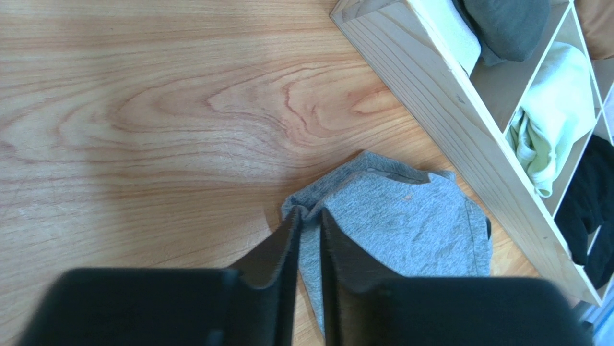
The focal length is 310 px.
Camera-to-grey fabric near <410, 216> range? (in mm)
211

Say the depth of the point at <190, 30>. (in mm)
131

How far is the point at <82, 136> from where the picture was taken? (in mm)
117

Identify the one closer to the camera: the point at <210, 159> or the point at <458, 29>.
point at <210, 159>

